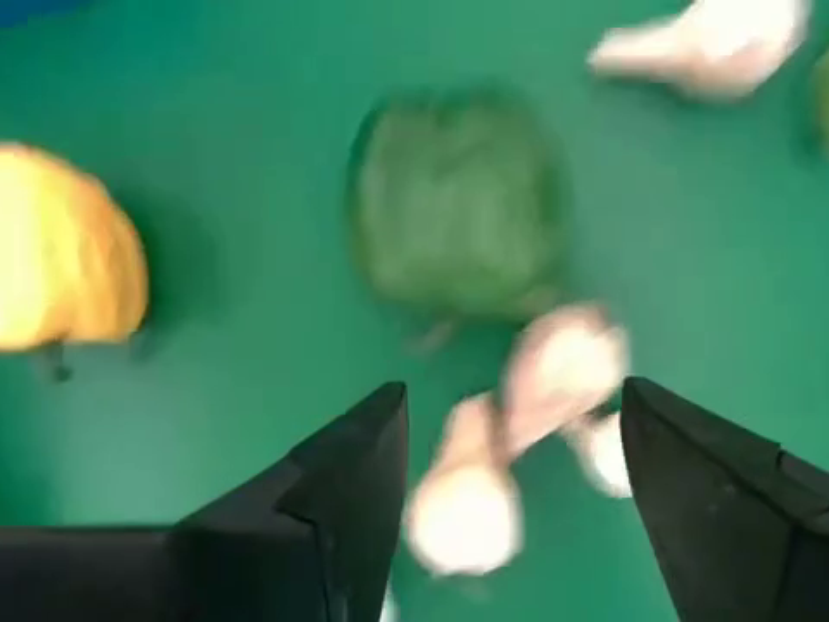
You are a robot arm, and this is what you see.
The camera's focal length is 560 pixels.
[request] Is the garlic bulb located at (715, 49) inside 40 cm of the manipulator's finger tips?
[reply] Yes
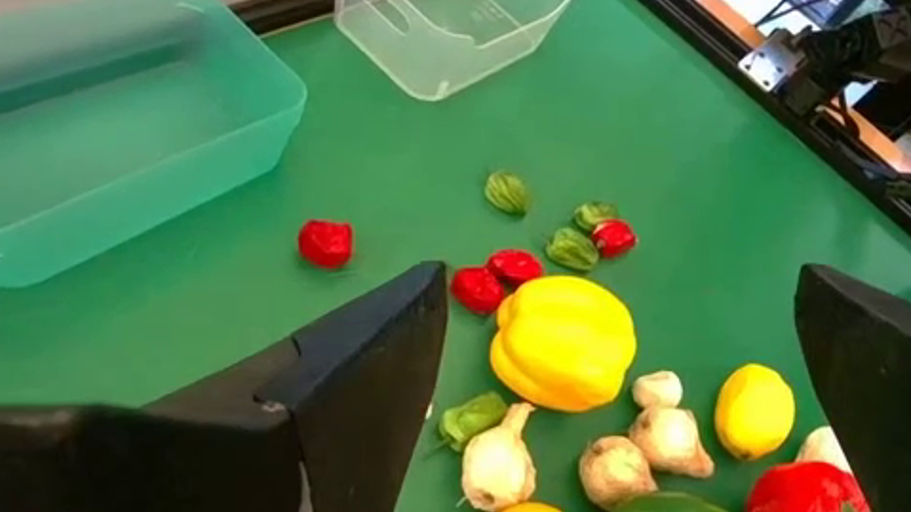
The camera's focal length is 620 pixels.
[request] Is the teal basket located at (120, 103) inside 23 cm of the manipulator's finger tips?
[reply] No
